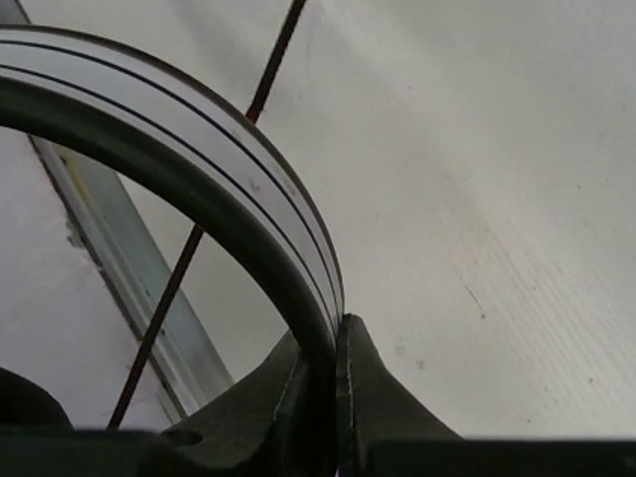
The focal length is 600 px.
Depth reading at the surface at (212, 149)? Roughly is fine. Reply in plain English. The distance between the lens and the surface at (212, 149) is 10 cm.
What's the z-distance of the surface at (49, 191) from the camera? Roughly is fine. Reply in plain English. The surface at (49, 191) lies at roughly 43 cm from the camera.
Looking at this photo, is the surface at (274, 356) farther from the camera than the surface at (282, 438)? yes
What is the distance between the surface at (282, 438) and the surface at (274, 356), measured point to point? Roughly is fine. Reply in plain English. The distance separating the surface at (282, 438) and the surface at (274, 356) is roughly 4 cm.
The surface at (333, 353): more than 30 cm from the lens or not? no
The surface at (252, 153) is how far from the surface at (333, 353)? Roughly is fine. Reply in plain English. The distance separating the surface at (333, 353) and the surface at (252, 153) is roughly 4 cm.
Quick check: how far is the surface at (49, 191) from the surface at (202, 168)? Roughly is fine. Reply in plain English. The direct distance between the surface at (49, 191) and the surface at (202, 168) works out to 37 cm.
